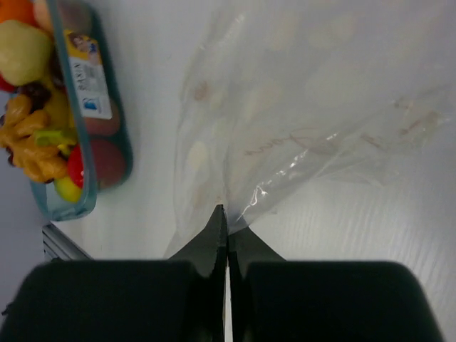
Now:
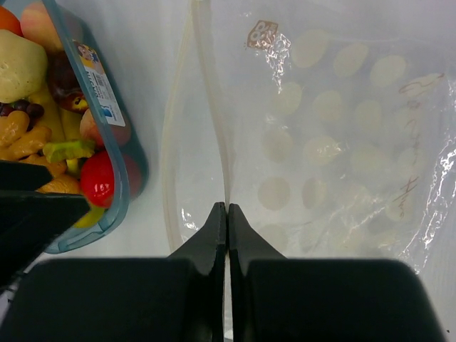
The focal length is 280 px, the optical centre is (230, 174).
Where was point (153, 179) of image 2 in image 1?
[135, 171]
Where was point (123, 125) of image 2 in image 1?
[109, 117]
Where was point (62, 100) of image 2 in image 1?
[60, 88]
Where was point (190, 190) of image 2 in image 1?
[160, 191]
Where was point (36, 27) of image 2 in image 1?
[43, 16]
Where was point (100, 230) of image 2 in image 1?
[76, 213]
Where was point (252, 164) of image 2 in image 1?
[209, 181]
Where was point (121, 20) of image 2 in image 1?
[121, 10]
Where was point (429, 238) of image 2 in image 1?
hidden
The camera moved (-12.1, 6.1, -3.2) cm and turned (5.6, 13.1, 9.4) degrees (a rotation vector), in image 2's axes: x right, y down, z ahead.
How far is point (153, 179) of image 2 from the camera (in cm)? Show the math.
Match in image 1: (135, 171)
Lens distortion: small
Corrected for the turn = (135, 171) rotated by (-5.6, -13.1, -9.4) degrees = (59, 223)
Disparity in x = 59 - 153 = -94 px
Pixels from centre = 59 - 230 = -171 px
Depth = (focal length · move right - pixels from centre · move ahead) / disparity = (280 · (-12.1) - (-171) · (-3.2)) / (-94) = (-3388 - 547.2) / (-94) = -3935.2 / (-94) = 41.9 cm
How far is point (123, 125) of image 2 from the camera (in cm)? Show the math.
Match in image 1: (109, 117)
Lens distortion: small
Corrected for the turn = (109, 117) rotated by (-5.6, -13.1, -9.4) degrees = (19, 168)
Disparity in x = 19 - 123 = -104 px
Pixels from centre = 19 - 230 = -211 px
Depth = (focal length · move right - pixels from centre · move ahead) / disparity = (280 · (-12.1) - (-211) · (-3.2)) / (-104) = (-3388 - 675.2) / (-104) = -4063.2 / (-104) = 39.1 cm
